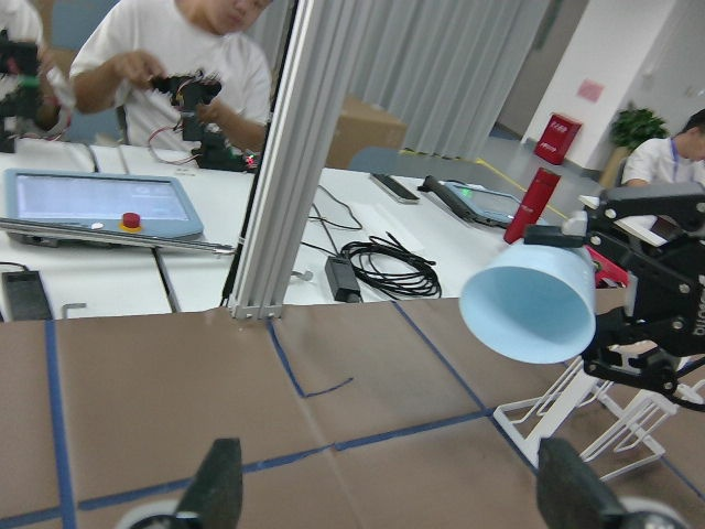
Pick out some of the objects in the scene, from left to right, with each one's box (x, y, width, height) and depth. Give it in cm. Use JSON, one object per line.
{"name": "black smartphone", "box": [2, 271, 51, 50], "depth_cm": 64.2}
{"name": "blue tablet device", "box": [4, 169, 199, 70], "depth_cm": 87.7}
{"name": "red cylinder", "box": [122, 212, 19, 17], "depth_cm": 82.1}
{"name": "black power adapter", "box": [325, 257, 36, 46], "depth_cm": 93.1}
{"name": "coiled black cable", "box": [339, 233, 103, 67], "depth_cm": 106.5}
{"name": "black smartphone", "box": [370, 173, 50, 31], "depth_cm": 148.0}
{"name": "blue tablet device", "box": [445, 182, 76, 45], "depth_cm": 155.4}
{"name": "white wire rack", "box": [494, 357, 211, 124], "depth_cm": 68.3}

